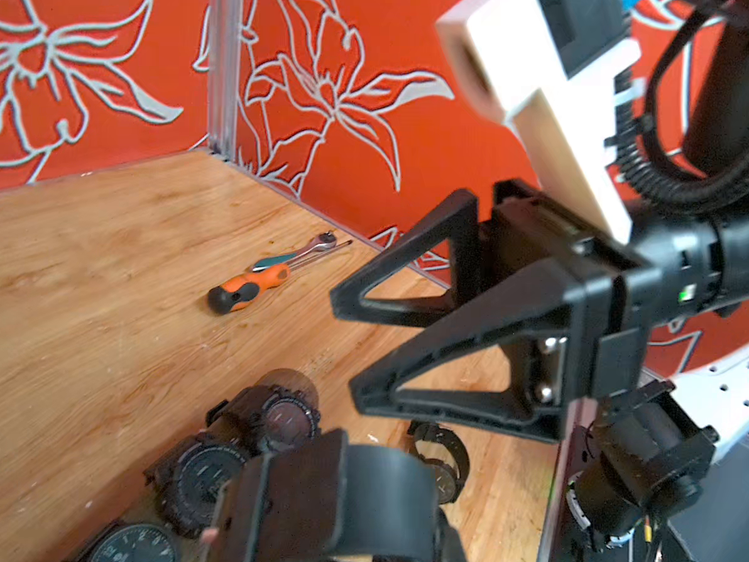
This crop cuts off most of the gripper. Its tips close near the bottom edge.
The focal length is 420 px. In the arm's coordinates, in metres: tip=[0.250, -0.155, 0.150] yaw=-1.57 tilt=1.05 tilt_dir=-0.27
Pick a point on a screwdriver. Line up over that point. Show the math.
Screwdriver: at (234, 295)
Spot straight below the gripper: (428, 549)
Error right in the image ≈ -0.068 m
Error up in the image ≈ 0.241 m
Image right, in the arm's axes = (cos(yaw), sin(yaw)) = (cos(-1.57), sin(-1.57)) = (0.001, -1.000)
Image up, in the arm's axes = (-sin(yaw), cos(yaw)) = (1.000, 0.001)
Move = error right × image right + error up × image up = -0.068 × (0.001, -1.000) + 0.241 × (1.000, 0.001) = (0.241, 0.068) m
New position = tip + move = (0.250, -0.155) + (0.241, 0.068) = (0.491, -0.087) m
Distance to move = √(0.241² + 0.068²) = 0.250 m
Lined up already (within 0.02 m)? 0.250 ≥ 0.02, so no
